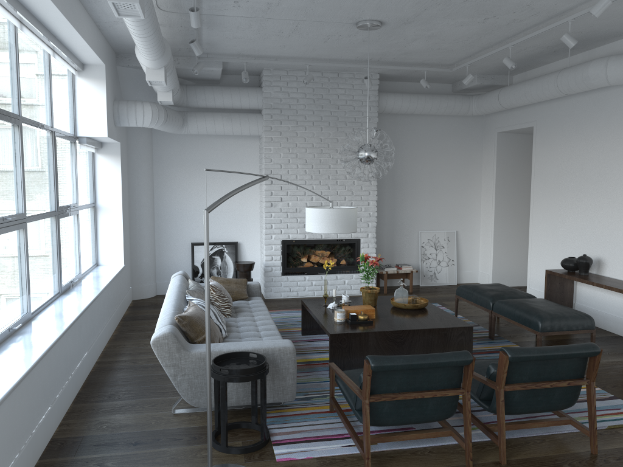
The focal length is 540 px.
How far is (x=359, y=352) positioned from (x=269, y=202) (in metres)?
3.48

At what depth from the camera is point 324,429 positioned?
3.64 meters

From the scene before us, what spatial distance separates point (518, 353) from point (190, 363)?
2.08 meters

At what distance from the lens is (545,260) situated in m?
7.23

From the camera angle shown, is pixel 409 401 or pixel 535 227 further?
pixel 535 227

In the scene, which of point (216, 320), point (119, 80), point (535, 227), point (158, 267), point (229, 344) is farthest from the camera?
point (158, 267)

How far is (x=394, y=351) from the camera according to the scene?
15.3 feet

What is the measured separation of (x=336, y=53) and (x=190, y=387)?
4.49 metres

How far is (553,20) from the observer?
5175mm

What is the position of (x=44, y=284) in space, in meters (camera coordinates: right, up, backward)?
(-12.10, -2.30, -24.48)

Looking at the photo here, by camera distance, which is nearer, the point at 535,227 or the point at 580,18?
the point at 580,18

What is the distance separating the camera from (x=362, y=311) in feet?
16.4

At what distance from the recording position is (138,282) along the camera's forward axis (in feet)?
25.1

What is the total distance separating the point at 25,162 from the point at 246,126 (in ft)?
64.0

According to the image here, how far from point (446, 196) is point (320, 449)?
240 inches

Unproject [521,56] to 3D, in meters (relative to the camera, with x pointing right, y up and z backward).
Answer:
(2.61, 2.19, -6.69)

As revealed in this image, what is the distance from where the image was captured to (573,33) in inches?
221

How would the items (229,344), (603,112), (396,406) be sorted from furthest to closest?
(603,112) > (229,344) > (396,406)

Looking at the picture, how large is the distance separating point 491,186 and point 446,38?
3322 millimetres

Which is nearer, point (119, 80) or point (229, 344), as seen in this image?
point (229, 344)

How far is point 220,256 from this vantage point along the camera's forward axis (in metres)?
8.03

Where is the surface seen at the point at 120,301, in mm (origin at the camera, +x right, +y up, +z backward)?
(-2341, -838, -6602)

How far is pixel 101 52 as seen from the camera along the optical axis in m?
5.66
